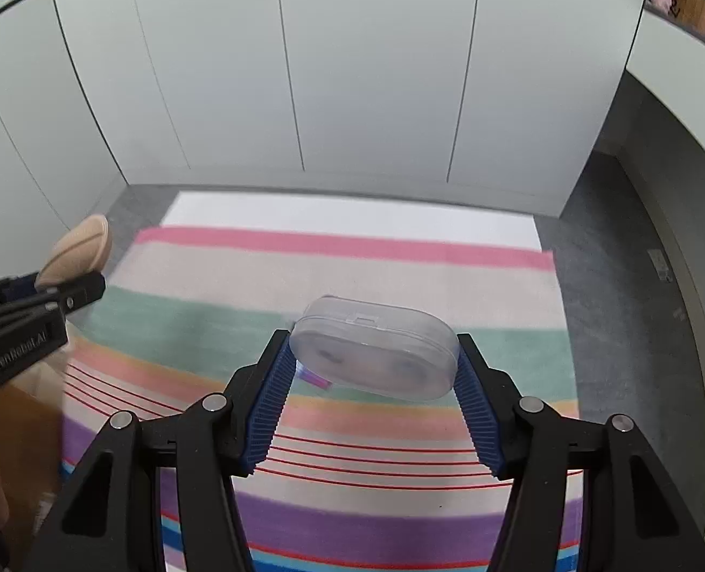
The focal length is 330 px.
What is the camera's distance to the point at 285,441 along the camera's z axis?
0.934ft

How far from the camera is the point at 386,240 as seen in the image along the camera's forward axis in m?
0.404

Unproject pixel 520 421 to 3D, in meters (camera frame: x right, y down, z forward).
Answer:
(0.040, 0.034, 0.068)

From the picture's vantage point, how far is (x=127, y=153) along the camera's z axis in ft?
3.505

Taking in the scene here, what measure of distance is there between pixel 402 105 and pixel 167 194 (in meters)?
0.973

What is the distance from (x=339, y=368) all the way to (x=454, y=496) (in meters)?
0.229

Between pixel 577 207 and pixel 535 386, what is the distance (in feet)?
3.504

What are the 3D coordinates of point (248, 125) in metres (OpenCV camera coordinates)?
(-0.332, -0.492, 0.913)

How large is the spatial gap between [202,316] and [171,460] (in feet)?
1.051

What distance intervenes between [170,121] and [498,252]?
110.6 cm

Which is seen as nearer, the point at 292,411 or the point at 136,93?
the point at 292,411

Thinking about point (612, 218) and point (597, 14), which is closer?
point (597, 14)

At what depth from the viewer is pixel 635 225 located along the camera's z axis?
38.37 inches

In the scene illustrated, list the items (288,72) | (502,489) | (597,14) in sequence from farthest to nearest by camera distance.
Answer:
1. (288,72)
2. (597,14)
3. (502,489)

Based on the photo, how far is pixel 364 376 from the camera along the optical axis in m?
0.116

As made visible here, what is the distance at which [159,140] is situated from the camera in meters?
0.997

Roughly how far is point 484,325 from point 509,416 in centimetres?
28.6

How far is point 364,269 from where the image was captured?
15.10 inches

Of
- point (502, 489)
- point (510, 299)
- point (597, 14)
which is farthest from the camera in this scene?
point (597, 14)

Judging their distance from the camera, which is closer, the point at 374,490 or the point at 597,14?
the point at 374,490

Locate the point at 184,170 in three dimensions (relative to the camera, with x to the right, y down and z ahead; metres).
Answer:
(-0.661, -0.431, 1.121)

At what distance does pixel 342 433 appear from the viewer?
0.288 meters

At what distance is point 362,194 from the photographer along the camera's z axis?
1097 millimetres
